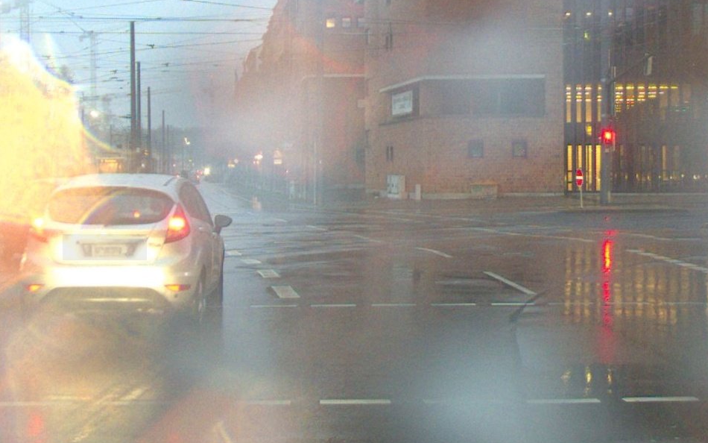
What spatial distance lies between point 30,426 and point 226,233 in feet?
7.61

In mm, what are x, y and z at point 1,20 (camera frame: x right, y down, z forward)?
(-3190, -1740, 11111)

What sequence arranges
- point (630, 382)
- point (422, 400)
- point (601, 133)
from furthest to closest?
point (601, 133) > point (630, 382) > point (422, 400)

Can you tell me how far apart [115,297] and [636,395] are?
16.0 ft

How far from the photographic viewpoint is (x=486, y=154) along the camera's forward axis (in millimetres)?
66263

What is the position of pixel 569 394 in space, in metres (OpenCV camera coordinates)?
(1.47, 1.13, 8.17)

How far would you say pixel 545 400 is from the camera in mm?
8000

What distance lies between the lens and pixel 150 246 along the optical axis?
10.8 m

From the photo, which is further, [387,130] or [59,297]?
[387,130]

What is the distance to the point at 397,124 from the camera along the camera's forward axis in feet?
243

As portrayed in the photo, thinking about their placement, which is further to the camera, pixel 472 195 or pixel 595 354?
pixel 472 195

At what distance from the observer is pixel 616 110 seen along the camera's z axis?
57.3 meters

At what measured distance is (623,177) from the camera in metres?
64.3

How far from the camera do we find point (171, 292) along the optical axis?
1086 centimetres

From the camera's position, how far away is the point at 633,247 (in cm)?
2276

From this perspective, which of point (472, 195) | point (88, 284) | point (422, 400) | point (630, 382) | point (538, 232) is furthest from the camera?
point (472, 195)

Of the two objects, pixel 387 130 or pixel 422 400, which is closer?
pixel 422 400

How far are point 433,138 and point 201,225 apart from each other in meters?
55.9

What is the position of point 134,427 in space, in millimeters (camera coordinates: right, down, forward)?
(-1914, 1715, 10811)

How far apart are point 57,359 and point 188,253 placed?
1422mm

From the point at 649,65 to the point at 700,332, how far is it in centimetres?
1405

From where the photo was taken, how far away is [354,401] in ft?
26.4

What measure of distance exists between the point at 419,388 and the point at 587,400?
1.16 metres
